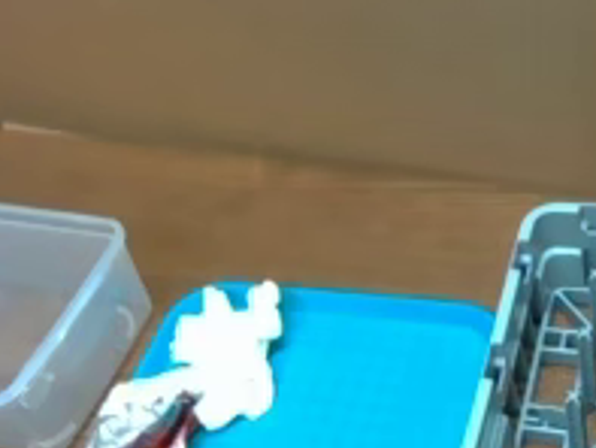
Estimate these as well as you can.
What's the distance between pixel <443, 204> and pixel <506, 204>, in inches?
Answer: About 2.4 inches, straight-line.
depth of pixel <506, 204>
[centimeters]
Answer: Roughly 88.0 centimeters from the viewpoint.
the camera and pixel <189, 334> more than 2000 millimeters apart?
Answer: No
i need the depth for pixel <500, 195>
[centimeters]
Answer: I'd estimate 89.2 centimeters.
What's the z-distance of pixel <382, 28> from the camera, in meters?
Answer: Close to 0.838 meters.
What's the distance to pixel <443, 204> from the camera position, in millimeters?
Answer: Close to 903 millimeters.
